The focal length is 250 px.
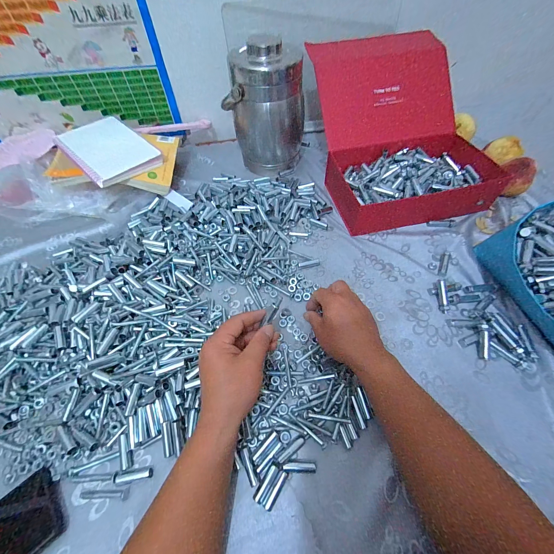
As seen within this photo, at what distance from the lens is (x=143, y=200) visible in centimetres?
57.3

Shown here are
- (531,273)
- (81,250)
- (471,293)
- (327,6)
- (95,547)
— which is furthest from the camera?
(327,6)

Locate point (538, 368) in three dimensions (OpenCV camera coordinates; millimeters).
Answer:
(360, 126, 348)

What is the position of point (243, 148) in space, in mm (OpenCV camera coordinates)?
(-79, -305, 601)

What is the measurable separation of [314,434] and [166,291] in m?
0.309

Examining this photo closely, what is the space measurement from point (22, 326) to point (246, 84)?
0.578 metres

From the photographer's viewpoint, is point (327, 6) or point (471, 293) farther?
point (327, 6)

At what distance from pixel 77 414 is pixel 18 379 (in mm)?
115

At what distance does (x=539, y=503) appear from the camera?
0.916 feet

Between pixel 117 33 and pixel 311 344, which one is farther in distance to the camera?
pixel 117 33

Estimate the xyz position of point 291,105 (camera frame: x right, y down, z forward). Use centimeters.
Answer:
(3.1, -36.4, 53.6)

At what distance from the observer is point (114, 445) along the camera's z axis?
12.64 inches

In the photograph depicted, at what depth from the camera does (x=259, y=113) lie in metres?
0.539

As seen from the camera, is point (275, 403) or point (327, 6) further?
point (327, 6)

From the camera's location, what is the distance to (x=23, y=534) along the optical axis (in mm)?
280

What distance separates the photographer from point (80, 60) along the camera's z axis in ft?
1.813

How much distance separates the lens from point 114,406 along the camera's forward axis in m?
0.335

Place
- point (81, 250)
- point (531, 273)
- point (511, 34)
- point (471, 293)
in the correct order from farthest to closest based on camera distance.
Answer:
1. point (511, 34)
2. point (81, 250)
3. point (471, 293)
4. point (531, 273)

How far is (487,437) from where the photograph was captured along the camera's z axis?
0.310 meters

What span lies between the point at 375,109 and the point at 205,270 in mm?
502

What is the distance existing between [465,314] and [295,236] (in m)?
0.316

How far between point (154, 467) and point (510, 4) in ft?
4.220

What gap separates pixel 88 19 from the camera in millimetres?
511
